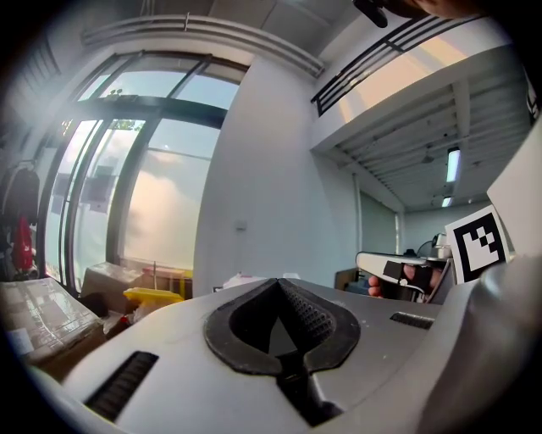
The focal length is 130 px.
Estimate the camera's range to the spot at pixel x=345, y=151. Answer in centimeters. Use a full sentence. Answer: The camera sees the spot at pixel x=345, y=151 at a depth of 192.5 centimeters.
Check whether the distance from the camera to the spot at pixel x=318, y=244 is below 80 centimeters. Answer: nope
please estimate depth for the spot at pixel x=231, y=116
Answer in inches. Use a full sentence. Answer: From where the picture was taken, the spot at pixel x=231, y=116 is about 46.7 inches away.
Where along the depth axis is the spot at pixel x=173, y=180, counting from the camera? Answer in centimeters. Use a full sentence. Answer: The spot at pixel x=173, y=180 lies at roughly 115.4 centimeters from the camera.
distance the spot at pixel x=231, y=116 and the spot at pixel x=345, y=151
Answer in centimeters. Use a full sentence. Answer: The Euclidean distance from the spot at pixel x=231, y=116 to the spot at pixel x=345, y=151 measures 185.6 centimeters.
